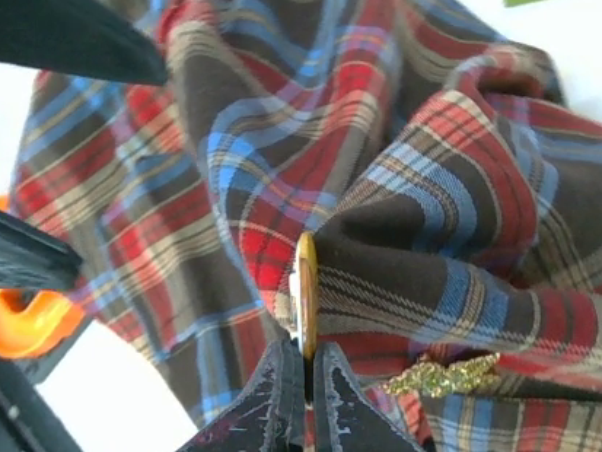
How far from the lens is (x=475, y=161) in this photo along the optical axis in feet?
0.66

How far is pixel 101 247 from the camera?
43.6 cm

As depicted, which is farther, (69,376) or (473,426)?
(69,376)

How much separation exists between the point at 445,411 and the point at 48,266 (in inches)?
7.80

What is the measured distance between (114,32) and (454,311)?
0.361ft

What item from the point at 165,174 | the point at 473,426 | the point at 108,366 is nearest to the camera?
the point at 473,426

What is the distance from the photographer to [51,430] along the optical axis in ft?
1.53

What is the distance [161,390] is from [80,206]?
13.8 cm

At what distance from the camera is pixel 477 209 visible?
19.9 cm

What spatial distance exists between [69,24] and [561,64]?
0.31 metres

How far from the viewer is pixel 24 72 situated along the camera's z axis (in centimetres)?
59.1

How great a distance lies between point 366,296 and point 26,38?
0.11 meters

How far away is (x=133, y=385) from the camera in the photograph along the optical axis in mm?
444

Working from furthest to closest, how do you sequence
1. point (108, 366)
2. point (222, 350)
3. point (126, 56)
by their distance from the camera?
point (108, 366), point (222, 350), point (126, 56)

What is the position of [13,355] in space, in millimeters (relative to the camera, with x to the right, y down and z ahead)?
(-210, 95, 463)

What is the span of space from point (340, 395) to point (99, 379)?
1.293 feet

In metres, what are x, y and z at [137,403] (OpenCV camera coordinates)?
(-0.114, 0.124, 0.439)

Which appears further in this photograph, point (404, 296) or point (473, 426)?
point (473, 426)

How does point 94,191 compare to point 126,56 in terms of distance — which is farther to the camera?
point 94,191

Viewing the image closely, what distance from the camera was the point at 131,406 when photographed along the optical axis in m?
0.44

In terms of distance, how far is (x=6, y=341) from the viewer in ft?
1.54

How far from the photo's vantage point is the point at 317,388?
111 mm

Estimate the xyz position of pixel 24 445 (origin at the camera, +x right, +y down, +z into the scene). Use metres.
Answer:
(-0.208, 0.165, 0.471)
